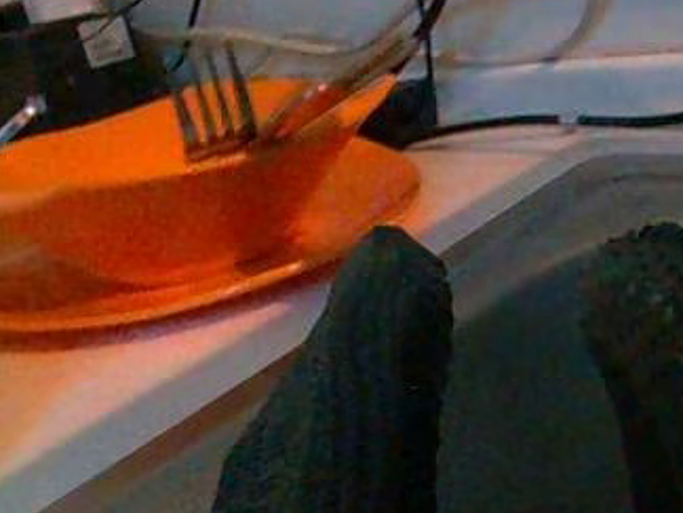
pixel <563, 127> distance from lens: 45 cm
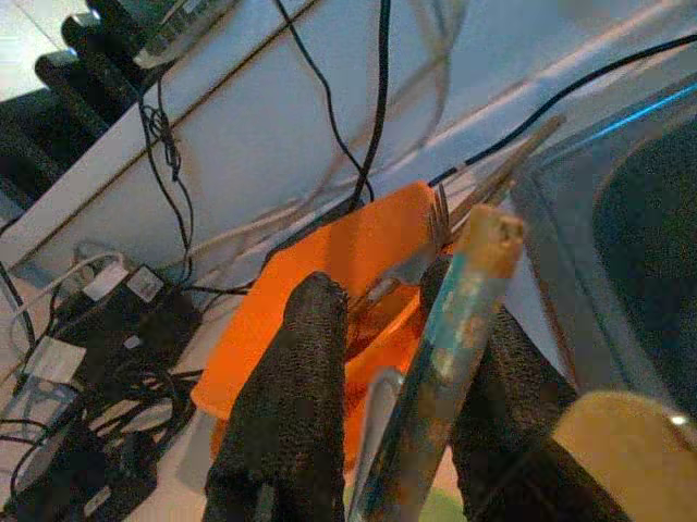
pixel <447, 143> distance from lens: 42 cm
